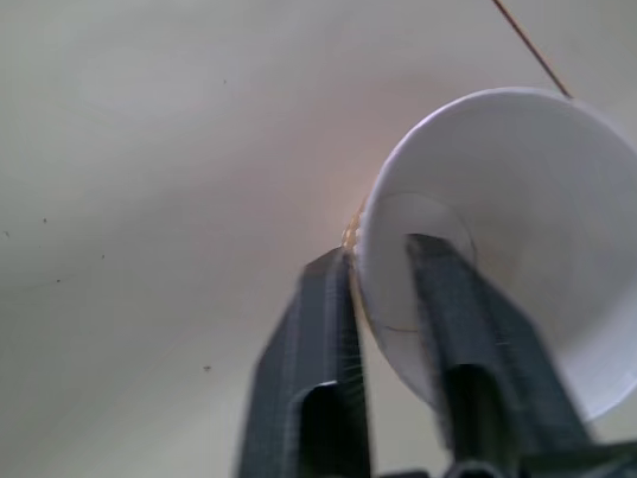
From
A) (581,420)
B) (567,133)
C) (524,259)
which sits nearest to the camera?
(581,420)

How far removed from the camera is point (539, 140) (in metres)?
0.105

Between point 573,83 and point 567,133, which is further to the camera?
point 573,83

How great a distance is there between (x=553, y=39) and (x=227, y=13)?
125 millimetres

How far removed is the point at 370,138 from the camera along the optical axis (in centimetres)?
15.9

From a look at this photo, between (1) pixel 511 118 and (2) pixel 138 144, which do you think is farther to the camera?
(2) pixel 138 144

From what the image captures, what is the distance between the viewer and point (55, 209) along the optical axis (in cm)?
14.0

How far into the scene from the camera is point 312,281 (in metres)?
0.083

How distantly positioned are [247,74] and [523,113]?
0.292 ft

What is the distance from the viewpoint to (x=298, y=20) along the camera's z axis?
156mm

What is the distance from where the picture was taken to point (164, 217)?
14.6 cm

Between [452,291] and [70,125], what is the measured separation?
0.124m

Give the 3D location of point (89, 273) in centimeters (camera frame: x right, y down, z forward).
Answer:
(-6.8, 1.0, 14.2)

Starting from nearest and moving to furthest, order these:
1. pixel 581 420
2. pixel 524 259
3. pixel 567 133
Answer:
pixel 581 420 < pixel 567 133 < pixel 524 259

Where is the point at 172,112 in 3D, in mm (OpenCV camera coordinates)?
(-46, -40, 147)

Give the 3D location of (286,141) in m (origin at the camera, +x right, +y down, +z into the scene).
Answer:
(-0.010, -0.032, 0.153)

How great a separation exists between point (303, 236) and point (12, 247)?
8.5 cm

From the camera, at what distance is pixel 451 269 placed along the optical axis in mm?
80

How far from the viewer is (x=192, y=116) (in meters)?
0.148

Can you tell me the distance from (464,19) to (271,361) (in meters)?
0.154

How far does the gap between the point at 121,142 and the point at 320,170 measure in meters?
0.062

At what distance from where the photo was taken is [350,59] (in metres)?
0.159
